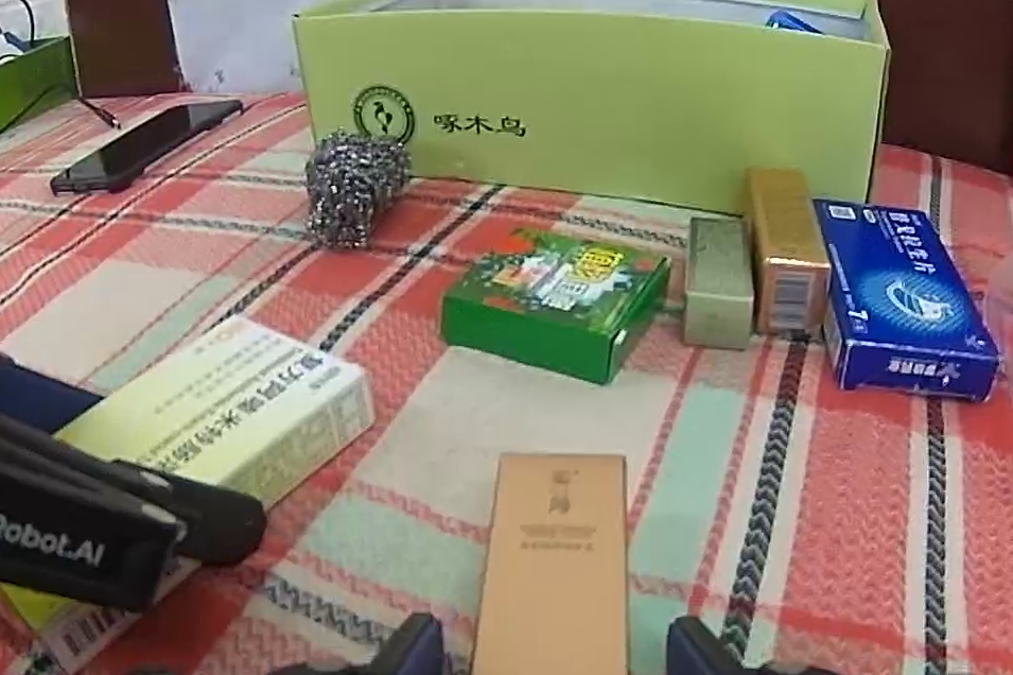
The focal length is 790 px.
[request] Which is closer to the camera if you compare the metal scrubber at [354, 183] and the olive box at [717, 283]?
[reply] It looks like the olive box is nearer.
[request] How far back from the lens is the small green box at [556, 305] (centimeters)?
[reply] 25.4 cm or so.
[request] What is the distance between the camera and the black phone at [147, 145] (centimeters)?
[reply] The camera is 44.6 cm from the black phone at [147, 145].
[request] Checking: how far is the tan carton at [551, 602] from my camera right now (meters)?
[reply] It's 0.144 m away.
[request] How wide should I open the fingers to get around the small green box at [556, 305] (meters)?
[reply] Looks like 0.066 m.
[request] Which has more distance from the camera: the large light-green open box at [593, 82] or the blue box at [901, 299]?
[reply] The large light-green open box sits farther back.
